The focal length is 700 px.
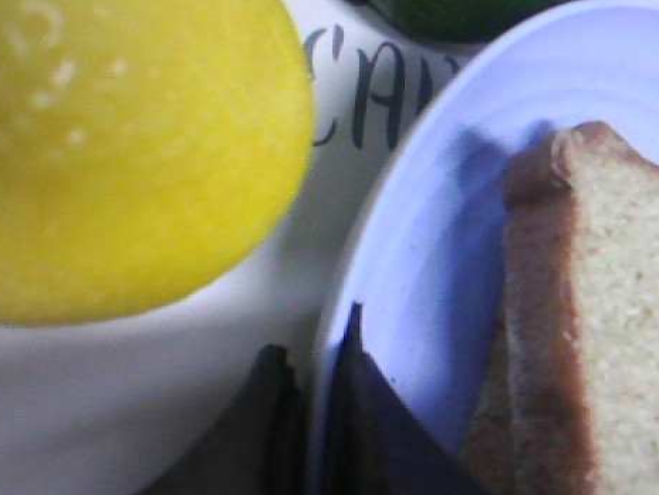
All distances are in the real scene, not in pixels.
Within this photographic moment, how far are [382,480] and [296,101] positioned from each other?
1.79 inches

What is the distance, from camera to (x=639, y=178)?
15.2 cm

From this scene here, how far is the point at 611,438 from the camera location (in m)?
0.129

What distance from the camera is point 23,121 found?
0.060 meters

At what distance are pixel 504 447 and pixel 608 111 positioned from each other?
0.298 ft

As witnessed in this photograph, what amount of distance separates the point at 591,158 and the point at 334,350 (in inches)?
2.89

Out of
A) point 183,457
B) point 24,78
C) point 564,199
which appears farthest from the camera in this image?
point 564,199

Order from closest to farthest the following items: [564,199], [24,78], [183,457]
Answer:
1. [24,78]
2. [183,457]
3. [564,199]

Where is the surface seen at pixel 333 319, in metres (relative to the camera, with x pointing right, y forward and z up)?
(0.001, 0.112, -0.012)

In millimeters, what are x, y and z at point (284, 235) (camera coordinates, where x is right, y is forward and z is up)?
(-9, 142, 2)

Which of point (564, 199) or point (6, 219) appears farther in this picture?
point (564, 199)

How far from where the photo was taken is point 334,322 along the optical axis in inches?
4.41

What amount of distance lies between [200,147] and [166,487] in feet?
0.115

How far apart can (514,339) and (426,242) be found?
1.12 inches

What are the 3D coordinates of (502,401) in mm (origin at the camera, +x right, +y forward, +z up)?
(38, 154, -34)

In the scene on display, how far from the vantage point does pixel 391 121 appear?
166 mm

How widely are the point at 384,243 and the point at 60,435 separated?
0.237 feet

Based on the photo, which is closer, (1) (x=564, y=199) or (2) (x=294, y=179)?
(2) (x=294, y=179)

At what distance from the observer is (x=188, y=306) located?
12.7 cm

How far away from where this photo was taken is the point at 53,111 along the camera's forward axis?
6.1 cm

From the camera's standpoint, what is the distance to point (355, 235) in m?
0.120

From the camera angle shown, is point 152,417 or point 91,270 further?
point 152,417

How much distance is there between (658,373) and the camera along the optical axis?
13.8cm
